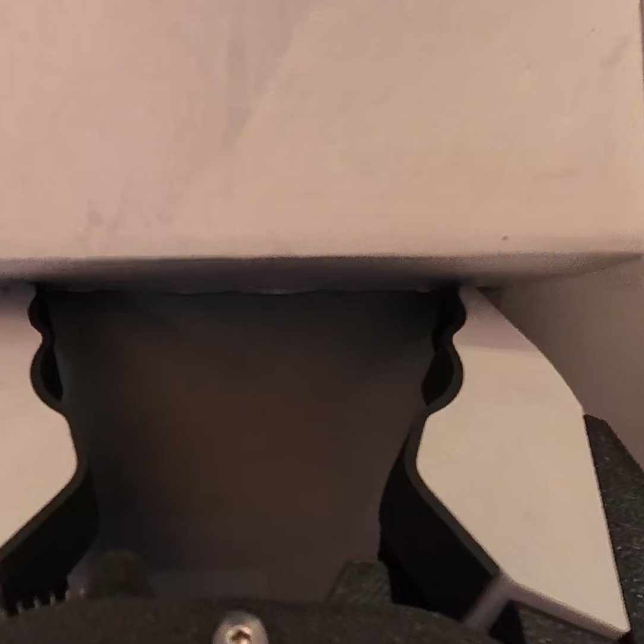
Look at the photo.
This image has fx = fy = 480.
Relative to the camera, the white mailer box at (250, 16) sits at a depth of 85 mm.
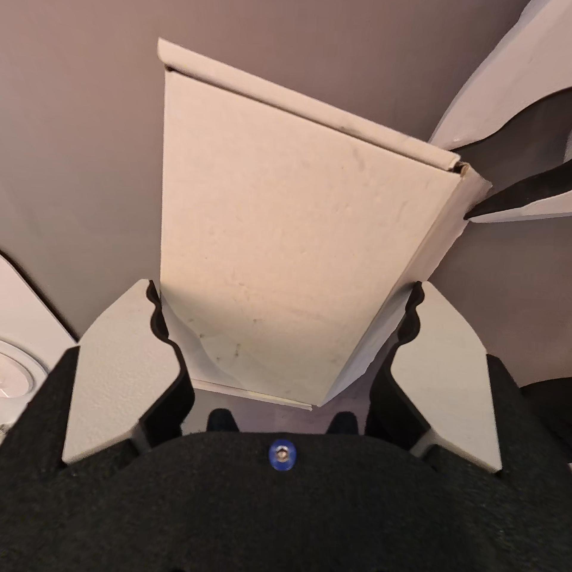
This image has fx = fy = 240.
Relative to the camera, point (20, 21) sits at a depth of 107 mm.
